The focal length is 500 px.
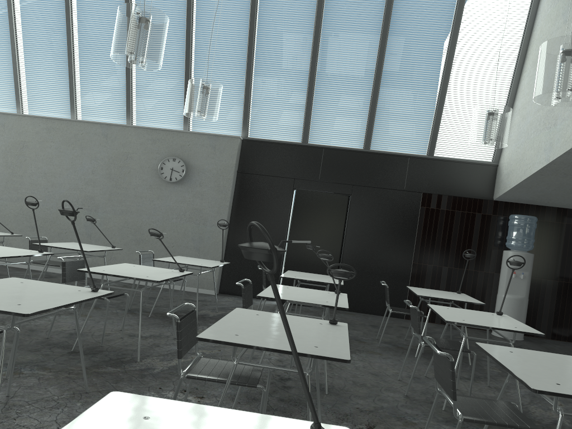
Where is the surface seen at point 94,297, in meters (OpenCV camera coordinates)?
(-1.12, 0.49, 2.90)

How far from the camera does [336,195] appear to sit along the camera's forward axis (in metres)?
7.84

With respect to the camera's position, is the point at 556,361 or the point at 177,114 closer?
the point at 556,361

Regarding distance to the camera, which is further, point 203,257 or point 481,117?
point 203,257

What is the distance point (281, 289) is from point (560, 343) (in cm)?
508

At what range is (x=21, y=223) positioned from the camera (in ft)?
26.8

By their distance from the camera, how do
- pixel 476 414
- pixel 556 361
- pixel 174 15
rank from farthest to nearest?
1. pixel 174 15
2. pixel 556 361
3. pixel 476 414

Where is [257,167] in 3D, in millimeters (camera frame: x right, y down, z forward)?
(-464, -753, 7998)

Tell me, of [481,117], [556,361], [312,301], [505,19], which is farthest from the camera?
[505,19]

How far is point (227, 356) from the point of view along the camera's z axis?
14.4ft

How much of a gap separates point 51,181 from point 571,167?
24.8 ft

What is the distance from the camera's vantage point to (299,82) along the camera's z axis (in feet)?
25.3

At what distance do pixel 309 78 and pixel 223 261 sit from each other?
324 centimetres

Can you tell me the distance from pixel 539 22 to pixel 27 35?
7.85m

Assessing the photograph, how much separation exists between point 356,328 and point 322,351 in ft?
14.2

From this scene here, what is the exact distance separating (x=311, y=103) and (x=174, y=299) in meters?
3.61

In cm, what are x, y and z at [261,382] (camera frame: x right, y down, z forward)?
(-19, 129, 378)

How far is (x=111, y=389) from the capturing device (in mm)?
3264

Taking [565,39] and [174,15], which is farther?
[174,15]

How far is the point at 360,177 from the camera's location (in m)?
7.81

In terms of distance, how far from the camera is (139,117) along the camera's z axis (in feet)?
27.1

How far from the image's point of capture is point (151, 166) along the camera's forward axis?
7988 mm

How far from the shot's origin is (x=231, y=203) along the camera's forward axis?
314 inches
